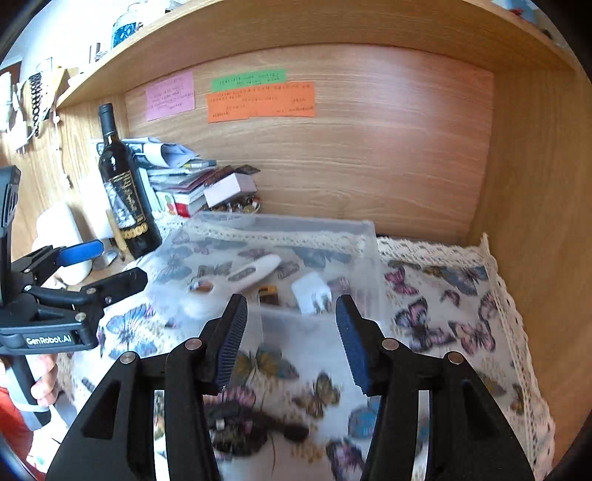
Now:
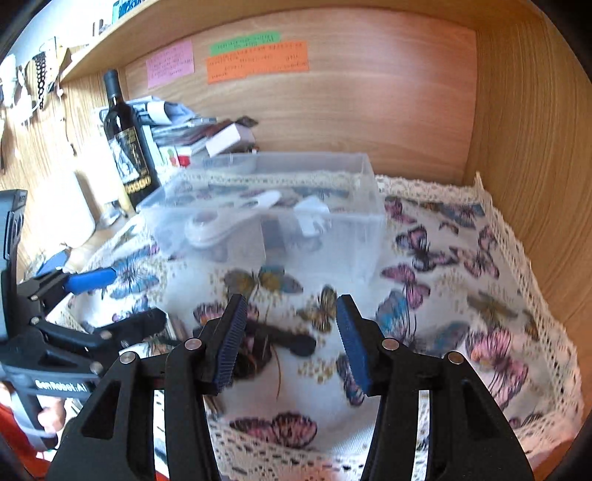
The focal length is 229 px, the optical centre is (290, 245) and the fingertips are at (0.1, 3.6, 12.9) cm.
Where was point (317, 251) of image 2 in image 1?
[314, 333]
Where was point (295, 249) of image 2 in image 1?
[293, 331]
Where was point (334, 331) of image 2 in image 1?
[326, 418]
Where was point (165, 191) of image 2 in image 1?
[162, 240]
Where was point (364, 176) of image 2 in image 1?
[367, 240]
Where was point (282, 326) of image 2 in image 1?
[278, 413]
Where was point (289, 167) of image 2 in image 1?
[290, 226]
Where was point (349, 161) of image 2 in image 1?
[352, 227]
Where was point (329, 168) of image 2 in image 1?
[332, 230]
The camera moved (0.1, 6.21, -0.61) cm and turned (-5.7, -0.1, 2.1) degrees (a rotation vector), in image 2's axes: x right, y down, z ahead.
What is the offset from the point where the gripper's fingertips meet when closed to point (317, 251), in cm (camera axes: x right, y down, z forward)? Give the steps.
Match in image 1: (314, 333)
Lens distortion: too large to triangulate
Depth by eye: about 20.5 cm
Right of the camera = (x - centre x) * depth / focal length = (317 - 290) * 20.5 / 229 = 2.4 cm
Down from the camera = (y - centre y) * depth / focal length = (251 - 245) * 20.5 / 229 = 0.5 cm
From the fingertips = (right, down, depth) - fingertips = (2.4, 0.5, 20.5) - (0.1, 3.6, 12.9) = (2.3, -3.1, 7.6) cm
Between the fingers? no
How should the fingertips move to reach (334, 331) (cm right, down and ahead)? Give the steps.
Match in image 1: (326, 418)
Lens distortion: too large to triangulate
Depth by eye: about 17.5 cm
Right of the camera: about 3.6 cm
Down from the camera: about 7.0 cm
From the fingertips = (right, down, depth) - fingertips = (3.6, 7.0, 17.5) - (0.1, 3.6, 12.9) = (3.5, 3.4, 4.6) cm
Between the fingers? no
